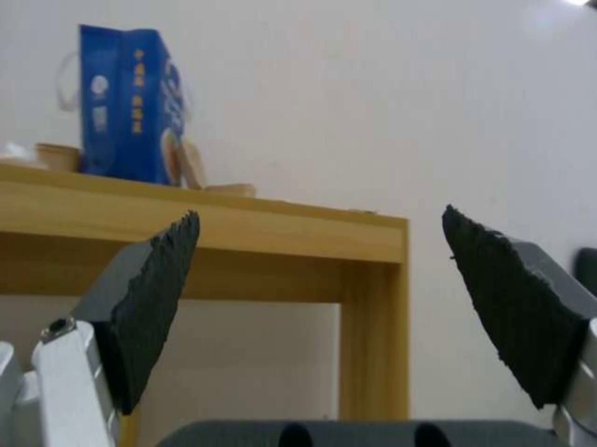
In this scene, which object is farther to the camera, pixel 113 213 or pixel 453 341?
pixel 453 341

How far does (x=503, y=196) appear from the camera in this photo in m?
1.450

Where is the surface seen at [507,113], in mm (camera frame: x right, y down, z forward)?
(1021, -417, 1477)

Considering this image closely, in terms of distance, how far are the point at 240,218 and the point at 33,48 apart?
86.9 cm

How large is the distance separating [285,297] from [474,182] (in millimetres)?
993

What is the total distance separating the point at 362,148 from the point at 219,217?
78.6 cm

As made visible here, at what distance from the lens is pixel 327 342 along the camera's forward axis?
44.61 inches

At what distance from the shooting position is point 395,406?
2.433 feet

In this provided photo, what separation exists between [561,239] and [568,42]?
79.7 centimetres

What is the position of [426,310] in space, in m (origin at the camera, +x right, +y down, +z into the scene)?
(0.545, 0.273, 1.304)

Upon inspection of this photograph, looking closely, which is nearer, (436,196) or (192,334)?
(192,334)

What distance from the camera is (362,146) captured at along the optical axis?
4.088ft

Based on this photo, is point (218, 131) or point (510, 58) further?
point (510, 58)

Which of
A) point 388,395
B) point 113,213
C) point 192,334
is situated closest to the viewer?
point 113,213

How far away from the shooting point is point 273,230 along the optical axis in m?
0.659

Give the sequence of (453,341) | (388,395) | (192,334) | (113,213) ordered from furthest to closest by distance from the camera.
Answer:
(453,341), (192,334), (388,395), (113,213)

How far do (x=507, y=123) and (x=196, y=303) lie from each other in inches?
60.96

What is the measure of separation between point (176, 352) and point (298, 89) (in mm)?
835

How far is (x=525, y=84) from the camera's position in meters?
1.518

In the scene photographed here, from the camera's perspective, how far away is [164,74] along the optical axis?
2.438ft

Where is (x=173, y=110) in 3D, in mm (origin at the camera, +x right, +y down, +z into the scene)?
(-333, -230, 795)

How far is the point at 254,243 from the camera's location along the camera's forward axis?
64.8 centimetres

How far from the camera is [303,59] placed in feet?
3.913
